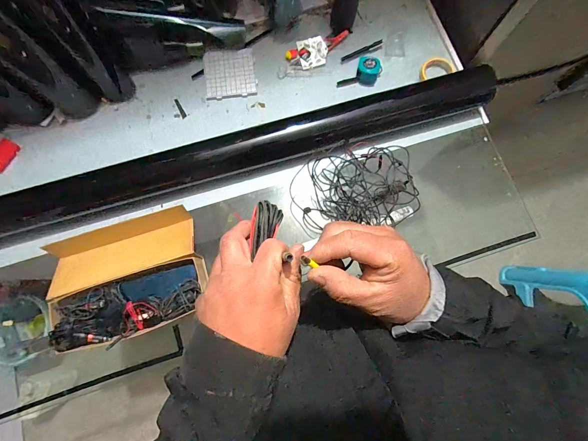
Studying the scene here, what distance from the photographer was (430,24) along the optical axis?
920 mm

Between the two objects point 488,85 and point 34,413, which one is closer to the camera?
point 488,85

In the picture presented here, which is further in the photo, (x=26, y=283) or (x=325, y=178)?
(x=26, y=283)

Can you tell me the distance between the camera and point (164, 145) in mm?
863

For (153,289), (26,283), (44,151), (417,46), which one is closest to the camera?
(153,289)

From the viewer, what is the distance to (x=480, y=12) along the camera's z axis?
815mm

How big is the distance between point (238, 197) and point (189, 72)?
399 millimetres

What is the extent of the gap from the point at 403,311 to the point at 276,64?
82.2 centimetres

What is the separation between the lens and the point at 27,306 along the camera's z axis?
1221mm

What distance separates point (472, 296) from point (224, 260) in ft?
0.835

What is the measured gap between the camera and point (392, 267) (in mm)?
245

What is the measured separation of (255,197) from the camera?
2.710ft

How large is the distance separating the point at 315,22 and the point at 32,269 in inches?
56.29

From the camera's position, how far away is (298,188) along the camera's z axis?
809mm

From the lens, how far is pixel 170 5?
0.807 meters

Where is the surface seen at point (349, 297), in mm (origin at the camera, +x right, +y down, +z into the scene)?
(48, 66, 253)

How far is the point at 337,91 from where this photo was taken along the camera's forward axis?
0.869 m

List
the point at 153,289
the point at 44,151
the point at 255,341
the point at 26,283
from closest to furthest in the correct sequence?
the point at 255,341 → the point at 153,289 → the point at 44,151 → the point at 26,283

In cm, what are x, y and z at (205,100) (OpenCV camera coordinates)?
(-25.6, -34.8, 85.3)

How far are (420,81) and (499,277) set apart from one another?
1207 mm

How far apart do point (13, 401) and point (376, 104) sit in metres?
1.890

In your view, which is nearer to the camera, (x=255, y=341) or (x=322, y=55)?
(x=255, y=341)

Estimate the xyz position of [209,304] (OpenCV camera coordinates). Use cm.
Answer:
(-7.5, 7.4, 26.1)
